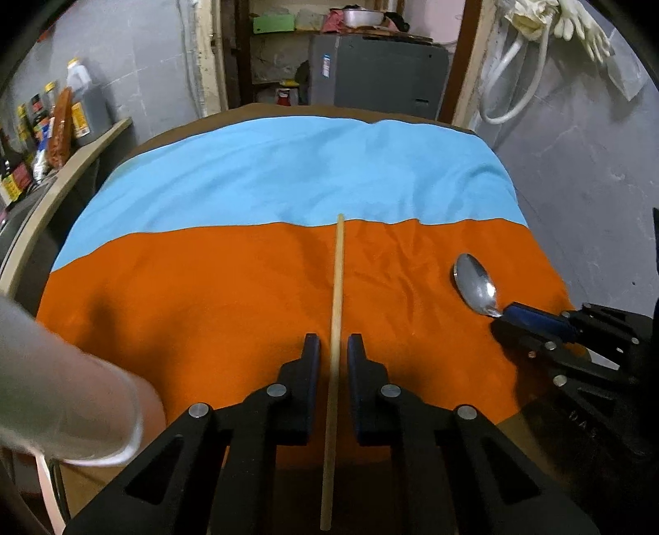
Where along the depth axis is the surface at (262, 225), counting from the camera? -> Close to 6.6 in.
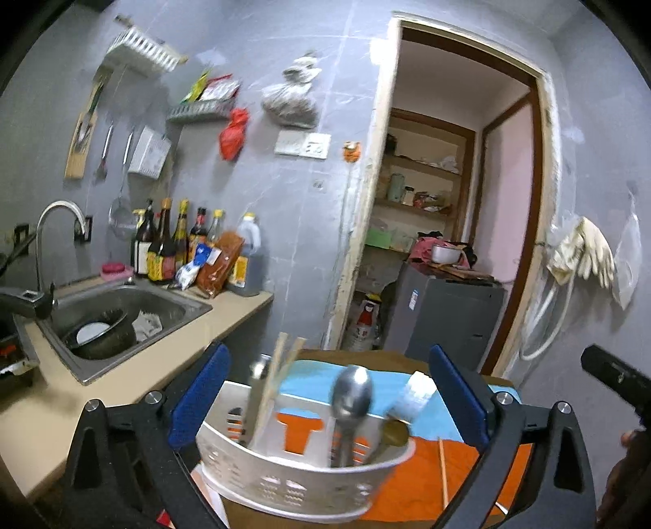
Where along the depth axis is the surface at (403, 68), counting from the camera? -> Close to 55.5 in.
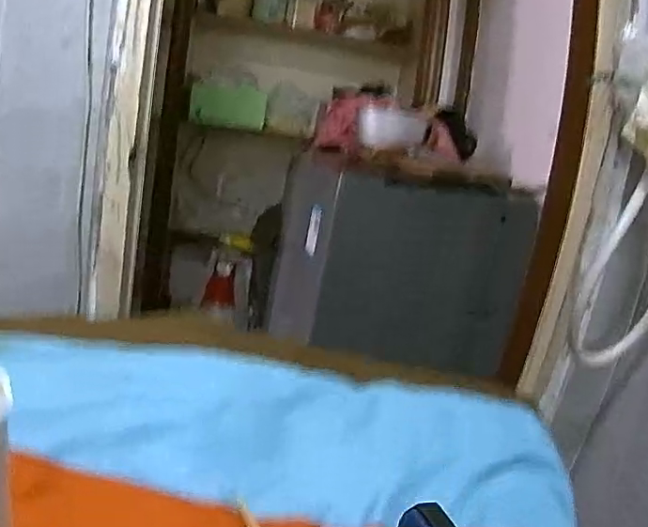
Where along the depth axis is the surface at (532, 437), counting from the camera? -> Close to 17.2 in.
